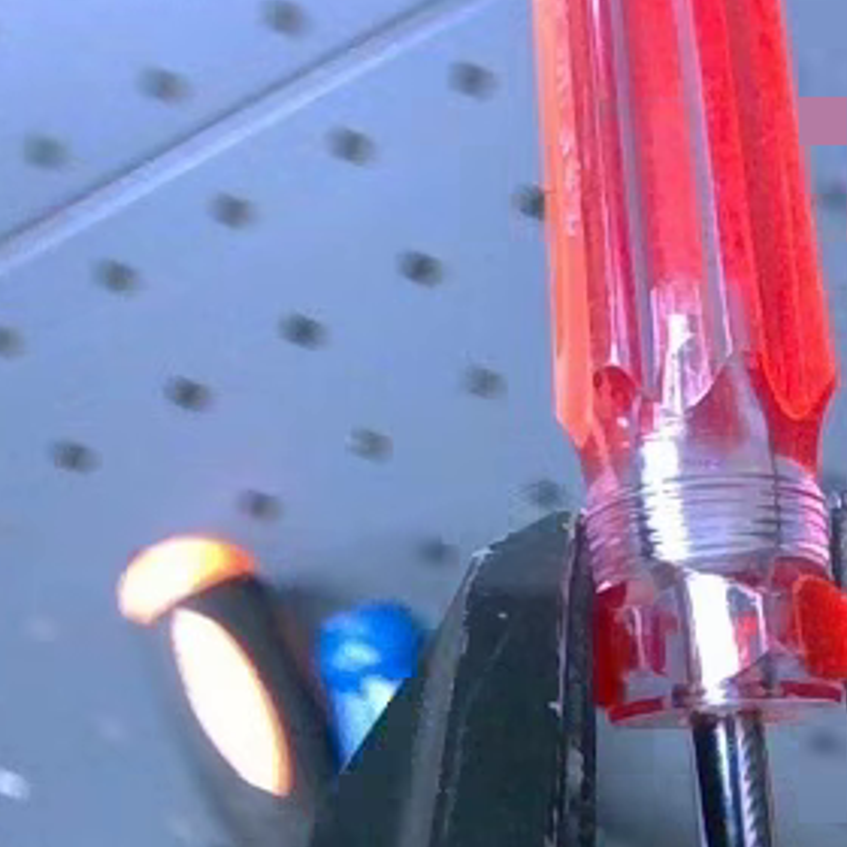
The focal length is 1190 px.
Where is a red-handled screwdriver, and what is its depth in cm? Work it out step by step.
Position in the image: (688, 297)
Endpoints: (585, 479), (817, 458)
Apparent size = √((817 − 585)² + (479 − 458)²) = 233 px
Actual size ≈ 2.0 cm
Depth = focal length × actual size ÷ apparent size = 1190 × 2.0 ÷ 233 = 10.2 cm
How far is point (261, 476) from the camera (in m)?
0.24
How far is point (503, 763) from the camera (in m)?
0.07
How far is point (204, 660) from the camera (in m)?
0.21
